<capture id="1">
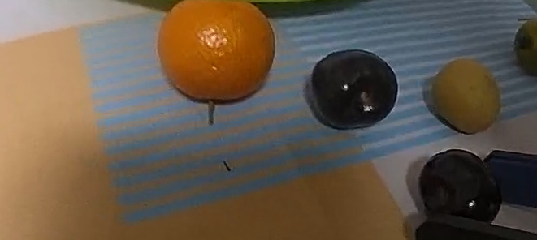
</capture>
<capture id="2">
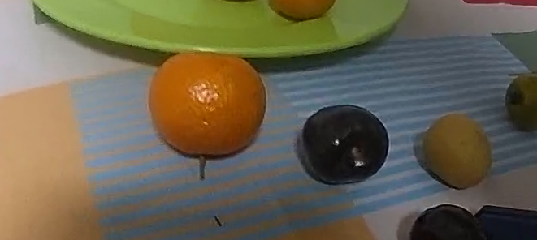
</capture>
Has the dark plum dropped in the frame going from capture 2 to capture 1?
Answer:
no
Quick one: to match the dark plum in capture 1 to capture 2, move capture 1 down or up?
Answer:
down
